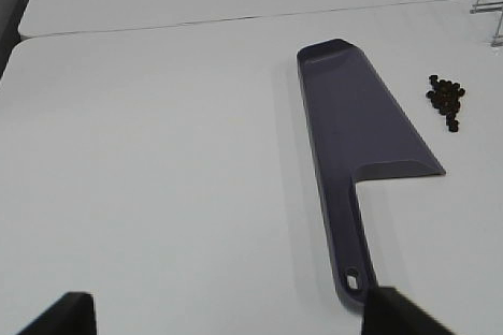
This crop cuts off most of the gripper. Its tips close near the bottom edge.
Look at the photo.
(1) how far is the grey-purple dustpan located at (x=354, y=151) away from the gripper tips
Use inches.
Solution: approximately 15.8 in
